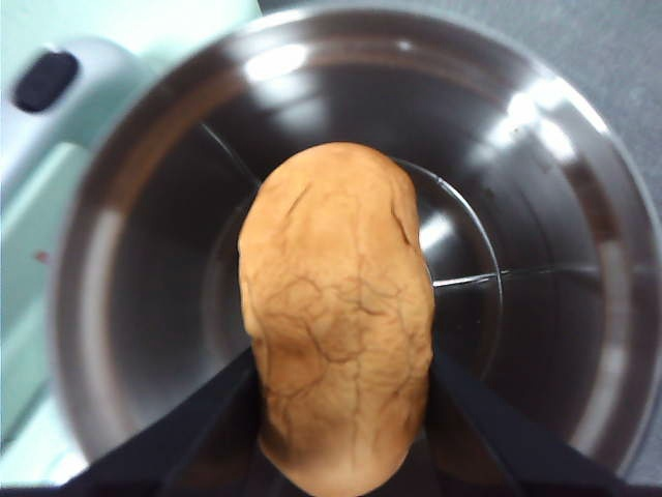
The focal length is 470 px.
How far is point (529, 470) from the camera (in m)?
0.069
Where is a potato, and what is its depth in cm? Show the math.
Position in the image: (336, 322)
Edges: (248, 332), (433, 307)
Apparent size = √((433 − 248)² + (332 − 307)²) = 187 px
Real size ≈ 4.0 cm
Distance = focal length × real size ÷ apparent size = 470 × 4.0 ÷ 187 = 10.1 cm
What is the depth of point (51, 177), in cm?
17.1
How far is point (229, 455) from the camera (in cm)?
9.3
